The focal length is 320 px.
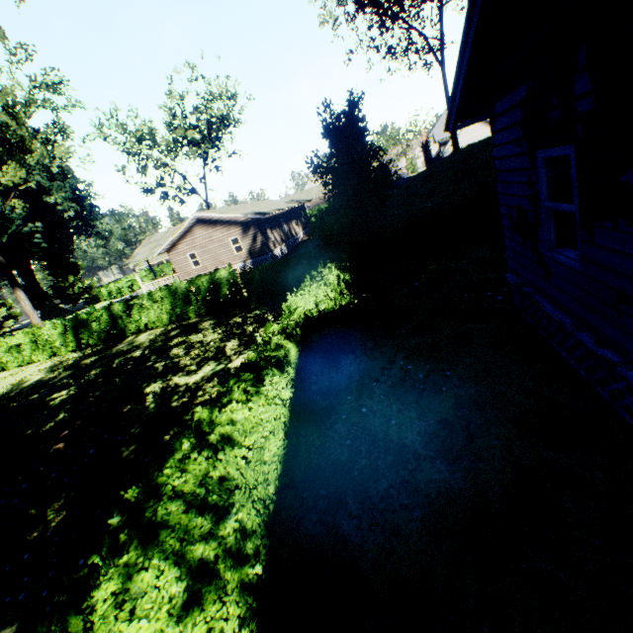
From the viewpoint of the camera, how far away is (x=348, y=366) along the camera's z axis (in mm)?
7949

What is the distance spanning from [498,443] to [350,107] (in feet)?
55.5

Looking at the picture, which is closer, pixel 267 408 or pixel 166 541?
pixel 166 541

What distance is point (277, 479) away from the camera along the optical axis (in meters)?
4.05

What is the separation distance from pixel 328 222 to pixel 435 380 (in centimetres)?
1230

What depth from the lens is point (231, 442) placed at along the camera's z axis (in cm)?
356

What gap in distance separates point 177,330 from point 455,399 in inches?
635

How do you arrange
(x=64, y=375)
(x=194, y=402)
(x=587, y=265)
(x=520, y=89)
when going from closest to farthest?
1. (x=587, y=265)
2. (x=520, y=89)
3. (x=194, y=402)
4. (x=64, y=375)

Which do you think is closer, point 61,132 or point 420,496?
point 420,496

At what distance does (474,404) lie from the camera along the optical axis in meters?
5.39

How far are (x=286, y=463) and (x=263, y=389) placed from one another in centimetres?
103

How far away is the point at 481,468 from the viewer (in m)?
4.28

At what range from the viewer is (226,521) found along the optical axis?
3012mm

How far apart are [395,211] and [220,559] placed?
27201 mm

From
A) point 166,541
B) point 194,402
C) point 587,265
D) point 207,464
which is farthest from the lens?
point 194,402

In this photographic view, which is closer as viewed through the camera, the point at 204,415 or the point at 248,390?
the point at 204,415

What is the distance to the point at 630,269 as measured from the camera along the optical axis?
3309mm

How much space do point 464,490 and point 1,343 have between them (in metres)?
31.6

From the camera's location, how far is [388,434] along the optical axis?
17.7 feet

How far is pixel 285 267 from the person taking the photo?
16.9m

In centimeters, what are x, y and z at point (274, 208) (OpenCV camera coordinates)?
(-461, -1187, 3469)

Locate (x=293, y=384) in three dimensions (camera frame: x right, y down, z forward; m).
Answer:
(-0.39, 1.14, 5.34)

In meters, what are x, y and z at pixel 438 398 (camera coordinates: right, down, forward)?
(2.24, 1.50, 5.82)
